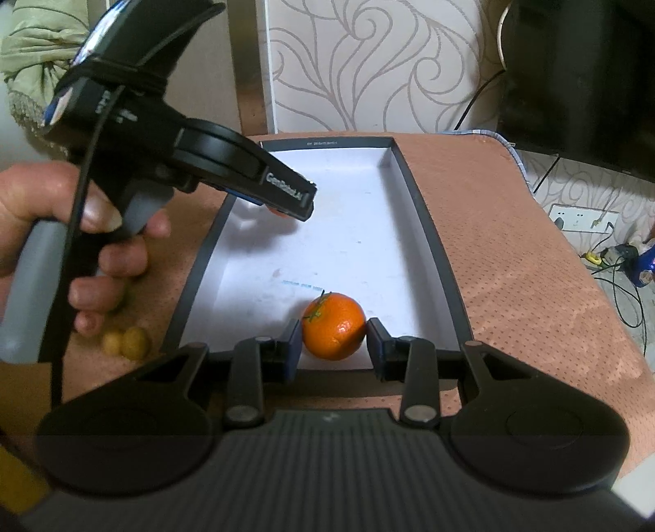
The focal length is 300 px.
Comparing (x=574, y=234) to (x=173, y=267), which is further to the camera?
(x=574, y=234)

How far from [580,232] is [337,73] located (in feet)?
2.813

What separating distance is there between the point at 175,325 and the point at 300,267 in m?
0.113

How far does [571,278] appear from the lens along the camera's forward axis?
228 millimetres

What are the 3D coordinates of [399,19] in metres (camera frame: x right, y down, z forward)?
(0.126, -0.438, 0.439)

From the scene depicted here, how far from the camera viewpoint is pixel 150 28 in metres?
0.076

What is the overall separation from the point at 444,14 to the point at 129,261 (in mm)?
630

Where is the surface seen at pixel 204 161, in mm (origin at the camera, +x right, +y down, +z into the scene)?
(-50, -35, 107)

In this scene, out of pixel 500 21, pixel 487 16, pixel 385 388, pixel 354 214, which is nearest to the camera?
pixel 385 388

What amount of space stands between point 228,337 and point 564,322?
26.4 centimetres

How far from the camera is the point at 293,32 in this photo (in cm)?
46.5

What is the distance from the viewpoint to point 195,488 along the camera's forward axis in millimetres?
33

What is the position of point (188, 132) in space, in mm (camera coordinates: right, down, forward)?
(-56, -46, 101)

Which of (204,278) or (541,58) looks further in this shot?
(541,58)

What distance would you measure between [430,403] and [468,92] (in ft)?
2.118

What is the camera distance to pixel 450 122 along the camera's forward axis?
57.1 centimetres

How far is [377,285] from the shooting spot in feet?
0.756

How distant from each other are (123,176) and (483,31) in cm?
65.0

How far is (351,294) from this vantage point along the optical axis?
8.79 inches

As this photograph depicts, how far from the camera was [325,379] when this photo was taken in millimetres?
143

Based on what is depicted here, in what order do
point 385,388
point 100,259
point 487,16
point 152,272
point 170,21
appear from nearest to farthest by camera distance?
1. point 170,21
2. point 100,259
3. point 385,388
4. point 152,272
5. point 487,16

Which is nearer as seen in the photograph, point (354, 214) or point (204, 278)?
point (204, 278)

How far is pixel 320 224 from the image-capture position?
11.42 inches
